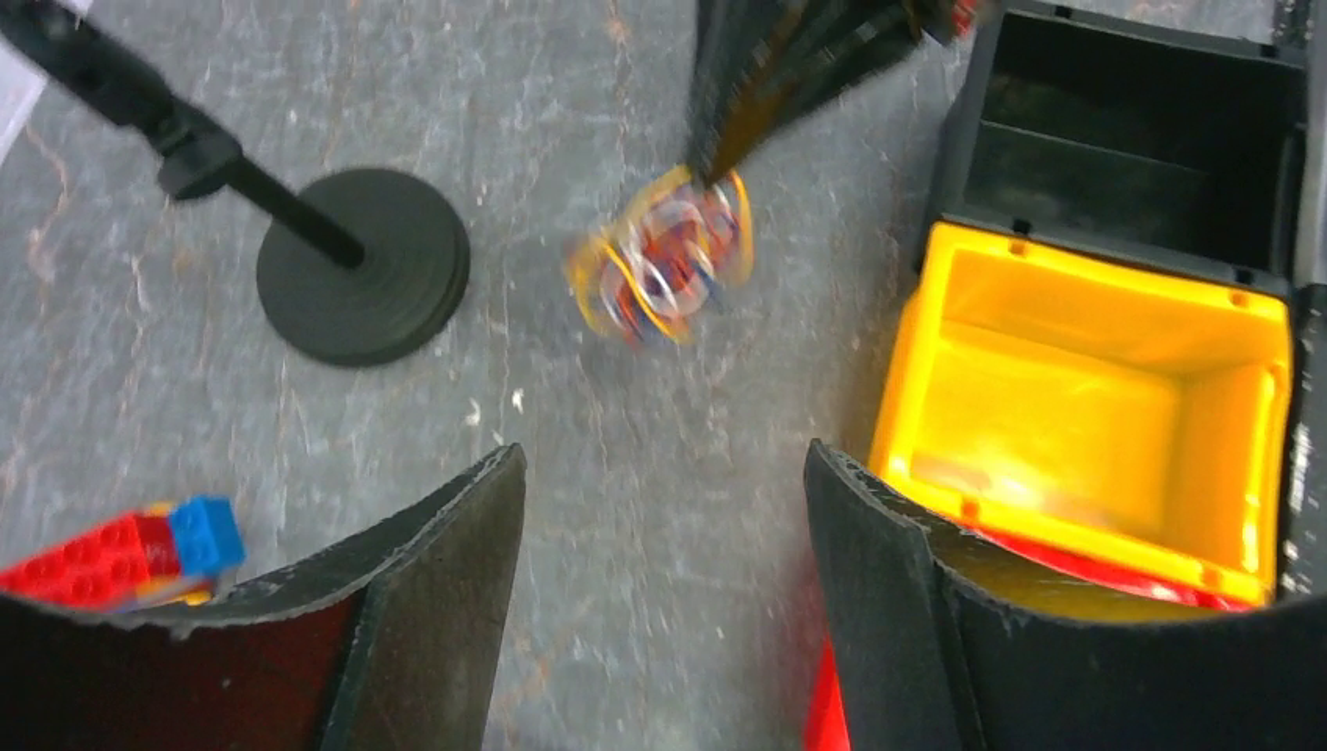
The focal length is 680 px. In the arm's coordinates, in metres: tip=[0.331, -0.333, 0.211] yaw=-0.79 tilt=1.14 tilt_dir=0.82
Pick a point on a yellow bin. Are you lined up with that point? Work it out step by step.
Yellow bin: at (1080, 429)
Where the gripper would land, going straight down: (705, 517)
Error right in the picture: about 0.189 m
Error up in the picture: about 0.041 m
Picture right, in the arm's axes = (cos(yaw), sin(yaw)) = (cos(-0.79), sin(-0.79)) = (0.704, -0.710)
Picture up, in the arm's axes = (-sin(yaw), cos(yaw)) = (0.710, 0.704)
Move = error right * picture right + error up * picture up = 0.189 * (0.704, -0.710) + 0.041 * (0.710, 0.704) = (0.162, -0.105) m
New position = tip + move = (0.331, -0.333) + (0.162, -0.105) = (0.493, -0.438) m
Length of the move = sqrt(0.162^2 + (-0.105)^2) = 0.193 m
Lined up (within 0.02 m)? 0.193 >= 0.02, so no
